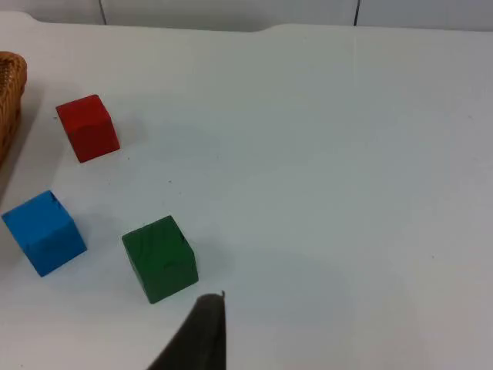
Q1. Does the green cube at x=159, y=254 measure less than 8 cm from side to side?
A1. Yes.

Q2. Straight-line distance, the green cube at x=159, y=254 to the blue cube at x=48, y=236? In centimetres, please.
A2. 10.3 cm.

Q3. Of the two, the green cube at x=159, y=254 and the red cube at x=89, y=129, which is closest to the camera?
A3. The green cube.

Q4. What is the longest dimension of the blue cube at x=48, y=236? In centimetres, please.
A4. 6.6 cm.

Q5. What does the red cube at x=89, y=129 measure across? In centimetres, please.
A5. 4.8 cm.

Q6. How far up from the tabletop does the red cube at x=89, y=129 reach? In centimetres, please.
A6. 5.0 cm.

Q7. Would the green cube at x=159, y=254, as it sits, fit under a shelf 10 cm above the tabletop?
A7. Yes.

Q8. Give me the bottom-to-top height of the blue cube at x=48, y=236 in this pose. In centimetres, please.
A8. 4.9 cm.

